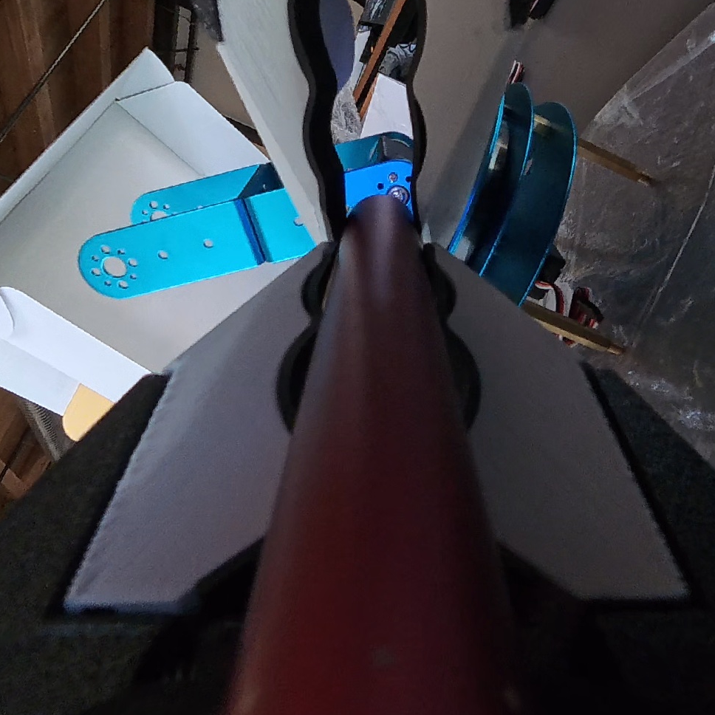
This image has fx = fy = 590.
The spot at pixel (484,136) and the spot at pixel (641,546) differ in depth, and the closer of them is the spot at pixel (641,546).
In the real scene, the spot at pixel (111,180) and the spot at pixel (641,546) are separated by 0.663m, point to point.
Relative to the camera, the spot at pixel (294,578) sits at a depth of 0.055m.
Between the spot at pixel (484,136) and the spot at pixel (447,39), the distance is 0.024m.
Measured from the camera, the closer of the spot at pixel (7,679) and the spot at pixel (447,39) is the spot at pixel (7,679).
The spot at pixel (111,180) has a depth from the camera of 0.627m.
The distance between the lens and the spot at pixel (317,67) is 0.140m.
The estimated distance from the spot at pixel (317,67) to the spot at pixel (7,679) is 0.131m.
